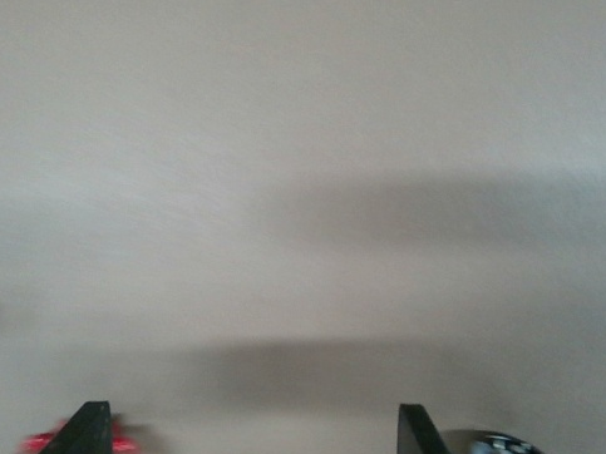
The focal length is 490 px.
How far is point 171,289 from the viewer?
0.737ft

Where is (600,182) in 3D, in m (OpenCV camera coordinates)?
(0.129, -0.019, 0.215)

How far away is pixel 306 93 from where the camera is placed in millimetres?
218

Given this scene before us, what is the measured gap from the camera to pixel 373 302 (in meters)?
0.22

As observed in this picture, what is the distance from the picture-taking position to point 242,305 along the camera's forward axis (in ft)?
0.73

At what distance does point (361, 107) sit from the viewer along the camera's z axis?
0.714 ft

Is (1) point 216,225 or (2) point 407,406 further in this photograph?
(1) point 216,225

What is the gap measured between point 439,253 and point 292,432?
10.7 cm

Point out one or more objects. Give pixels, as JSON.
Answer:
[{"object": "red valve", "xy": [119, 453]}]

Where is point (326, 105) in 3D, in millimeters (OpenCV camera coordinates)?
(10, -53, 218)

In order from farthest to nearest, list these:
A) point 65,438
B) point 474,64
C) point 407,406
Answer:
1. point 474,64
2. point 407,406
3. point 65,438

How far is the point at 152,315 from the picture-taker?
0.23 meters

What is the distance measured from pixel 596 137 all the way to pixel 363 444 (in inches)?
6.77

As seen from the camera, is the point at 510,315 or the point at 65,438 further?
the point at 510,315

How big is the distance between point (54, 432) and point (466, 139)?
0.24 meters

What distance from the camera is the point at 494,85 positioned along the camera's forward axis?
0.21 m

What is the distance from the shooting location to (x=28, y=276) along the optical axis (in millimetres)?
227

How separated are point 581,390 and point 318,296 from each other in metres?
0.13
